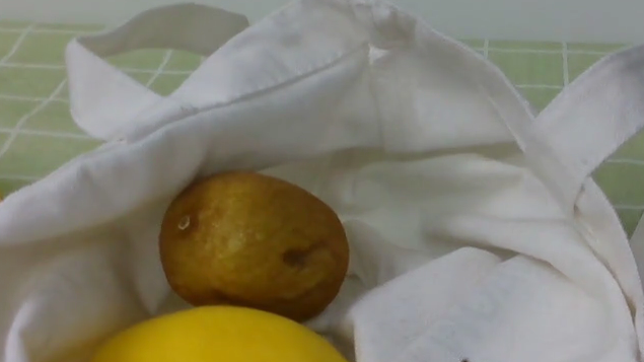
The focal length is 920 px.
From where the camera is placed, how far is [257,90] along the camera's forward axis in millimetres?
317

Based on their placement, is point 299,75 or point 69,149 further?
point 69,149

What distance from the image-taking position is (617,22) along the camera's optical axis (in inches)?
22.83

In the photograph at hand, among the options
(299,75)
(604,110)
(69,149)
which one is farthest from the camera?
(69,149)

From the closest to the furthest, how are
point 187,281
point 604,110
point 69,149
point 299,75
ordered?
point 604,110, point 187,281, point 299,75, point 69,149

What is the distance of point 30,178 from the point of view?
0.479 m

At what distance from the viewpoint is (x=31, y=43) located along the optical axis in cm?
61.5

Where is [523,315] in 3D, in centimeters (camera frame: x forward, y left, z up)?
(28.9, -6.4, -4.3)

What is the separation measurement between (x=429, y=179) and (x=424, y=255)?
0.034m

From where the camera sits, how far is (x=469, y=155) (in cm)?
36.2

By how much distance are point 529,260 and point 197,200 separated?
0.371 feet

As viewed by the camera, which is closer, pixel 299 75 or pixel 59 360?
pixel 59 360

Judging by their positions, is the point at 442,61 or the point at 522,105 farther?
the point at 442,61

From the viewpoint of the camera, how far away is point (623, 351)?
0.803 feet

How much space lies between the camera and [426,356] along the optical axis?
280 mm

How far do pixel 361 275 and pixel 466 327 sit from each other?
68 mm

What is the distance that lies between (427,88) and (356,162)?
0.150ft

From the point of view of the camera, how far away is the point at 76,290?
28.5 cm

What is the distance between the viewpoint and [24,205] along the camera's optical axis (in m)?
0.271

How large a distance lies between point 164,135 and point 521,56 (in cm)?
33.5

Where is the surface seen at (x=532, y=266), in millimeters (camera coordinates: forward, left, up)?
(307, -71, -29)

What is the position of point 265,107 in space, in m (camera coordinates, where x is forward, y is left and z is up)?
(0.317, 0.019, 0.025)

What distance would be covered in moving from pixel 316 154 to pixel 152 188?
2.91 inches
